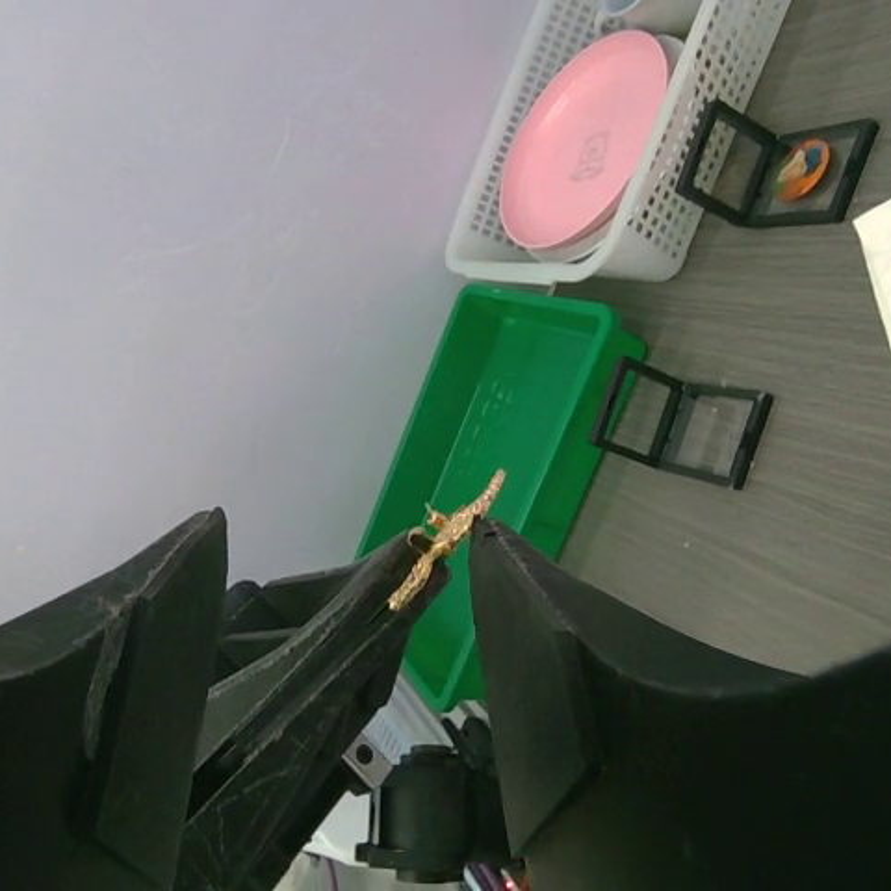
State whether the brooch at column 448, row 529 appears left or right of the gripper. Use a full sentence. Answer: To bring the tool in line with the brooch at column 448, row 529, nudge it right.
